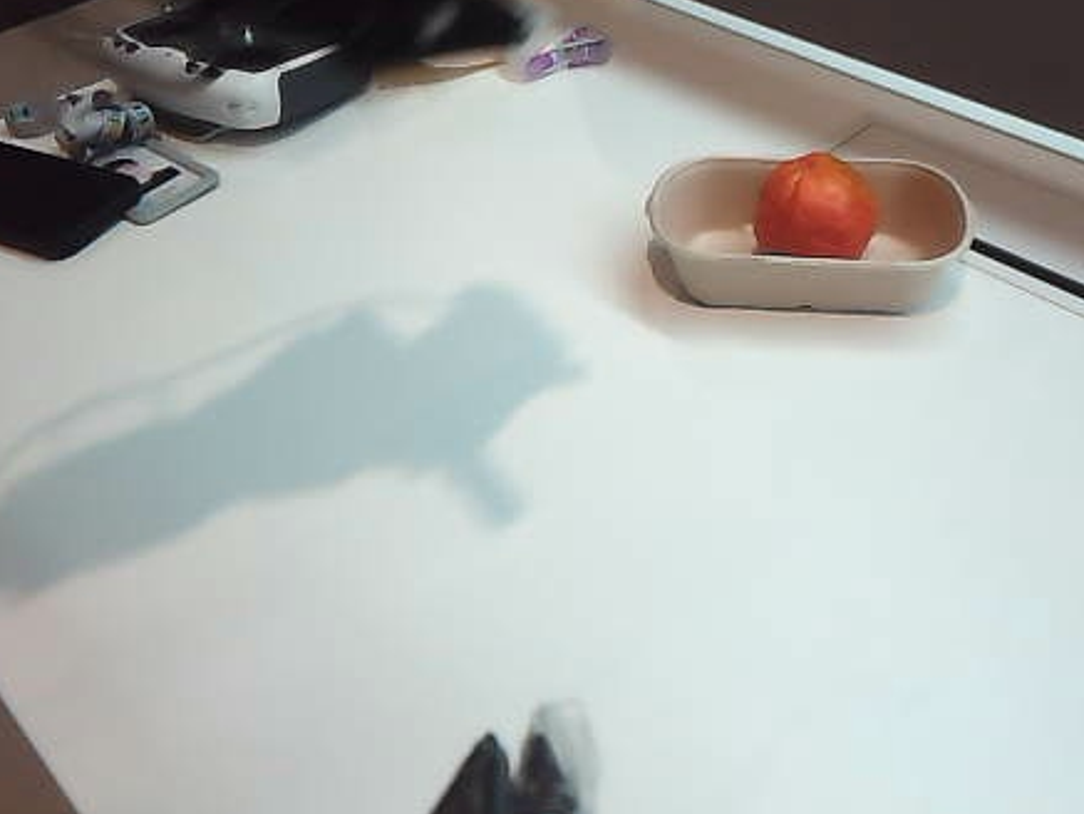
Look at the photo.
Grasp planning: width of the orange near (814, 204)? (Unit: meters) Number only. 0.072
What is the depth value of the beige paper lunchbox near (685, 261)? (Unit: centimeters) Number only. 65.8
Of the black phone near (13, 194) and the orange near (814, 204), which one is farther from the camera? black phone
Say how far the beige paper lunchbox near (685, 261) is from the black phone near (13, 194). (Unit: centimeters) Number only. 48.1
